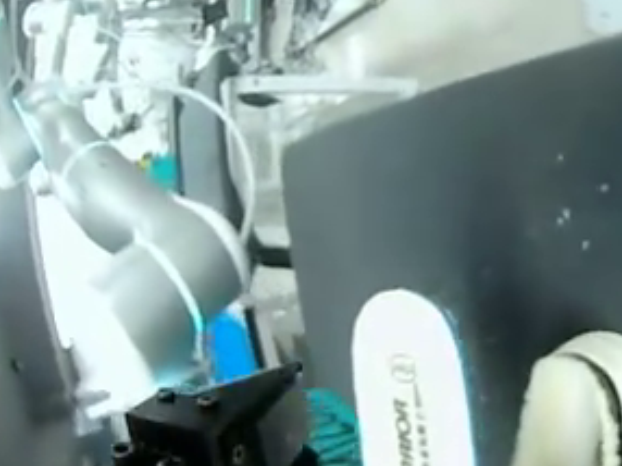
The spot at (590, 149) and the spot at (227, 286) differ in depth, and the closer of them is the spot at (590, 149).
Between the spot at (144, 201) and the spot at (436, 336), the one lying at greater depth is the spot at (144, 201).
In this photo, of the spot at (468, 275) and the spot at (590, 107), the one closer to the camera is the spot at (590, 107).
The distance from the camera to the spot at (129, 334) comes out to 34 cm.
